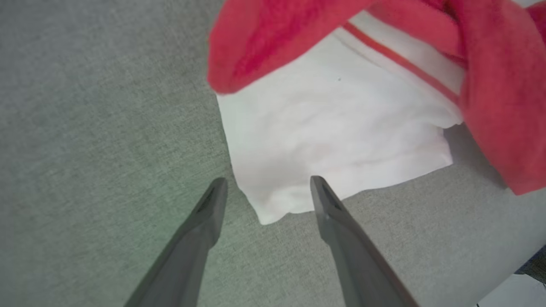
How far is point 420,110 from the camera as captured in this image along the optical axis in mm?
137

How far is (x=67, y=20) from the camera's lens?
10.1 centimetres

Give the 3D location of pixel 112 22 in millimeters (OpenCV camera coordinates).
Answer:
(-83, -66, 105)

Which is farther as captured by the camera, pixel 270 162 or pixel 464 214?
pixel 464 214

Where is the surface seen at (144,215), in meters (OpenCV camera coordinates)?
(-0.071, 0.037, 0.116)

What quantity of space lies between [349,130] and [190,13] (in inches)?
4.41

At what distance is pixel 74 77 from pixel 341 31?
14.4cm

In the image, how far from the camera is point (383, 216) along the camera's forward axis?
151mm

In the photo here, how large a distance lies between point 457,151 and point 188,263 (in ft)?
0.642

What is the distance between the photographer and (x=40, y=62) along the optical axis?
0.101m

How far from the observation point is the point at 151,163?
114 millimetres

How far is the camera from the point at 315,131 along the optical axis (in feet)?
0.410

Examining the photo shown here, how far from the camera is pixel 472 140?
0.159 metres

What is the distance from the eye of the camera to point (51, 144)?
4.12 inches

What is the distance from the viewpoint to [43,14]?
99 mm

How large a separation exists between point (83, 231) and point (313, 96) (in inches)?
5.85

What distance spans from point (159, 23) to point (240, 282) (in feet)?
0.524

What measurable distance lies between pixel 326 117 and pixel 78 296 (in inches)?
7.07

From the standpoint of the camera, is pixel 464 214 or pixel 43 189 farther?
pixel 464 214

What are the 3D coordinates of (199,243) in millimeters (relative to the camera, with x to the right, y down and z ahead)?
(-24, 32, 69)
